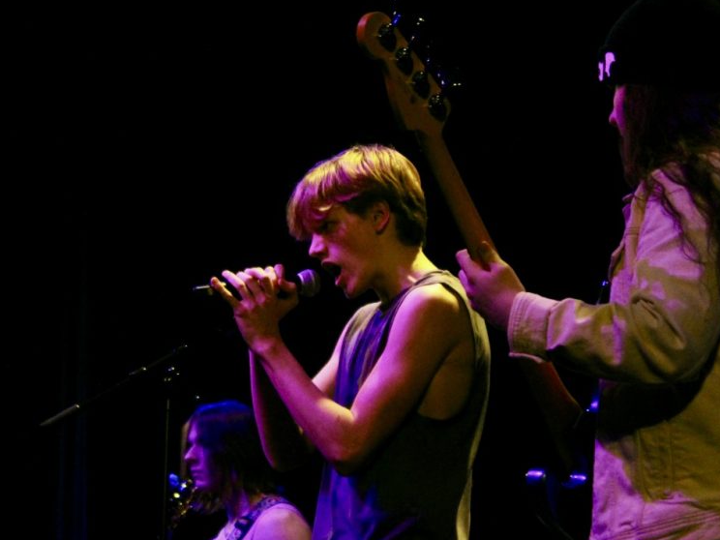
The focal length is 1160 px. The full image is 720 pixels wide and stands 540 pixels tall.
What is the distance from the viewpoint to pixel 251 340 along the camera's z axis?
2716 millimetres

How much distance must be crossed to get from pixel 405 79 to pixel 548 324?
39.1 inches

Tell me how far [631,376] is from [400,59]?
1.19m

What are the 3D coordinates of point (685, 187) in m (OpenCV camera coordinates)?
(0.56, -0.14, 1.95)

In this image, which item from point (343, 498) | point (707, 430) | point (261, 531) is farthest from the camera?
point (261, 531)

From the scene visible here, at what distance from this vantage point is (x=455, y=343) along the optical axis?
8.85ft

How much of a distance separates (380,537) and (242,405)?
7.26 ft

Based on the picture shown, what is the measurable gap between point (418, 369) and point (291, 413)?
0.32 meters

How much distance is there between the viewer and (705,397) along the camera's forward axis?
1.91m

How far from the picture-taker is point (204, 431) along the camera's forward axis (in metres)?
4.54

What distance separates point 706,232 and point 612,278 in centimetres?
27

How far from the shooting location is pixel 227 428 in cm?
451

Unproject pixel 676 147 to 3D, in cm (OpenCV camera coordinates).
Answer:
(57, -22, 205)

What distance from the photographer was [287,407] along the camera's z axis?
107 inches

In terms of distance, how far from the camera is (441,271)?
2875mm

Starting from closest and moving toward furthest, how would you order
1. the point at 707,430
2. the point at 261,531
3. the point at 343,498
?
the point at 707,430 → the point at 343,498 → the point at 261,531

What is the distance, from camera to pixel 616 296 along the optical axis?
199cm

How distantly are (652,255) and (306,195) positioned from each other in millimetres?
1212

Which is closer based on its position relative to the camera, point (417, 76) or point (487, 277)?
point (487, 277)

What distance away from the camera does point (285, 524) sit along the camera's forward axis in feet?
13.7

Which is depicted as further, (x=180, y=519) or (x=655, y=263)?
(x=180, y=519)

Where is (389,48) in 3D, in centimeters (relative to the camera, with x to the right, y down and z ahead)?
(7, -53, 276)

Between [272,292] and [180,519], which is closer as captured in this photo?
[272,292]
